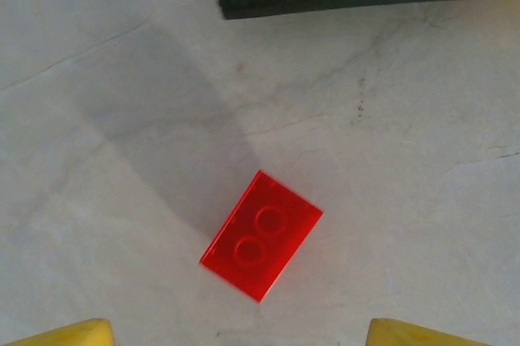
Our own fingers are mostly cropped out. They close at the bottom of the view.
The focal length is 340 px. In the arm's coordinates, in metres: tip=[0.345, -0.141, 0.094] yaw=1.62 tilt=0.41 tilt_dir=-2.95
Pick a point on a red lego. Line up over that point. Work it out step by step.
Red lego: pixel (272, 218)
Spot straight below the gripper: (246, 285)
Error right in the image ≈ 0.010 m
Error up in the image ≈ 0.029 m
Image right, in the arm's axes = (cos(yaw), sin(yaw)) = (cos(1.62), sin(1.62)) = (-0.049, 0.999)
Image up, in the arm's axes = (-sin(yaw), cos(yaw)) = (-0.999, -0.049)
Move = error right · image right + error up · image up = 0.010 · (-0.049, 0.999) + 0.029 · (-0.999, -0.049) = (-0.029, 0.009) m
Target = tip + move = (0.345, -0.141) + (-0.029, 0.009) = (0.316, -0.132) m
Distance to move = √((-0.029)² + 0.009²) = 0.030 m
Already lined up (within 0.02 m)? 0.030 ≥ 0.02, so no
